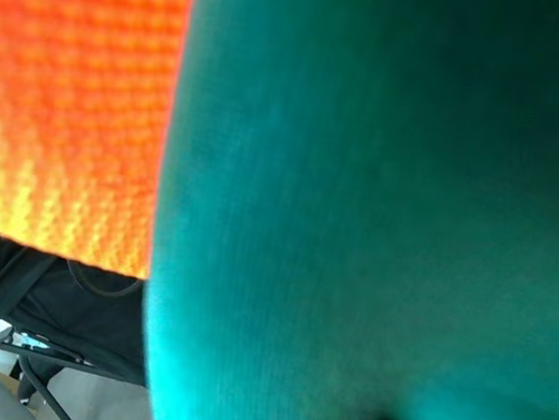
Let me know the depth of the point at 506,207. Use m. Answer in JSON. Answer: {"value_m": 0.052}
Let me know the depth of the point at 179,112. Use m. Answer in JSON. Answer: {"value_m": 0.047}
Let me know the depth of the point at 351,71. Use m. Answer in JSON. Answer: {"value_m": 0.045}
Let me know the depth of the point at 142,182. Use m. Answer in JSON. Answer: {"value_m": 0.067}
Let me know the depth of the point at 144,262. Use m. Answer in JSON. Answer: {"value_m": 0.080}
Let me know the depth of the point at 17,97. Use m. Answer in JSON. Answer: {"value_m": 0.062}
